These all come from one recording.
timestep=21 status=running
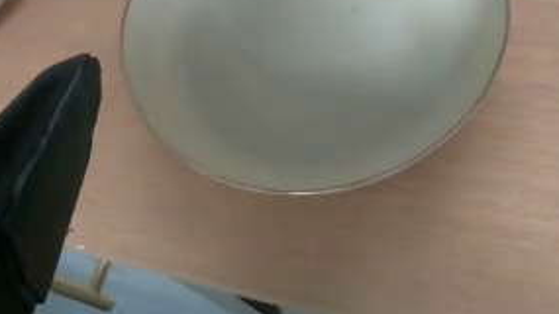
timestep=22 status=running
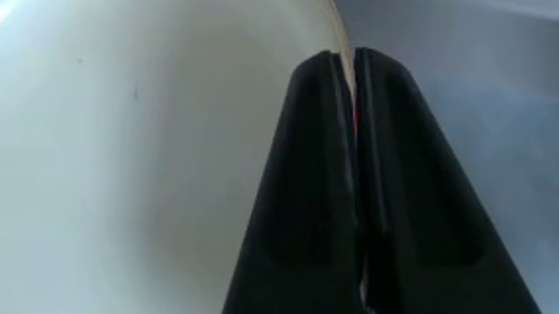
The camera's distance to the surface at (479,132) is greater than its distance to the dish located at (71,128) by 75.4 cm.
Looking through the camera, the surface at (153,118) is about 18.1 cm away.
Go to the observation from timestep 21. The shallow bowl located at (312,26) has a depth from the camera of 28.3 cm.
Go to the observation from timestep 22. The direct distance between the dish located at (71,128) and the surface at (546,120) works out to 85.3 cm.
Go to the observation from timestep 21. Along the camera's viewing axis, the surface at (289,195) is 25.5 cm out.
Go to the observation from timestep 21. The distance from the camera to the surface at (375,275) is 23.7 cm.
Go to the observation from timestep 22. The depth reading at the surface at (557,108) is 91.2 cm.
